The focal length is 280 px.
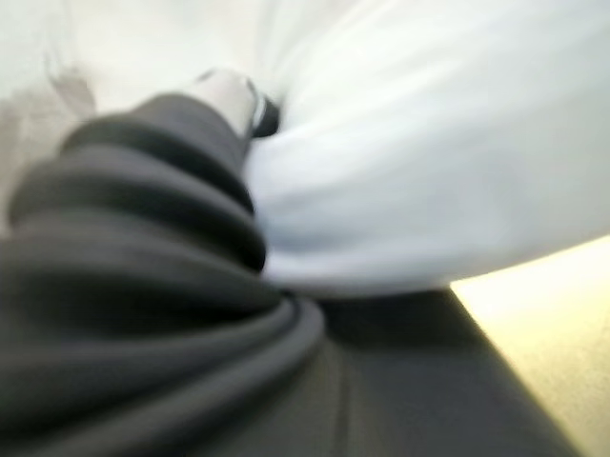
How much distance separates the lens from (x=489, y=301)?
0.456 meters

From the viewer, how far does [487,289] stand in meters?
0.458

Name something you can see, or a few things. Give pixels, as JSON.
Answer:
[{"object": "duvet", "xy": [428, 171]}]
